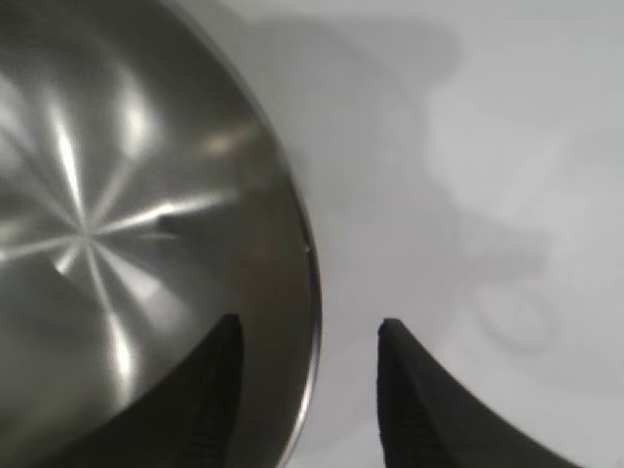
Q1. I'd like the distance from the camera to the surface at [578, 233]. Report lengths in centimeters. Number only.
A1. 14.5

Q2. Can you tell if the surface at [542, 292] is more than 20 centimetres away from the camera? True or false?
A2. False.

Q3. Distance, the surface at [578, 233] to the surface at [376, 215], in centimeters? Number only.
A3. 5.8

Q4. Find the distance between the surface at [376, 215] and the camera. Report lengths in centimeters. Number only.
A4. 14.8

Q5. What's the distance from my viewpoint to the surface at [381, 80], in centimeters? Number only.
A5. 14.0

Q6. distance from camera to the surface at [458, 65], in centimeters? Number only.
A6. 13.8

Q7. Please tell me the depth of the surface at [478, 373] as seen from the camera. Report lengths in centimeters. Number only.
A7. 15.8

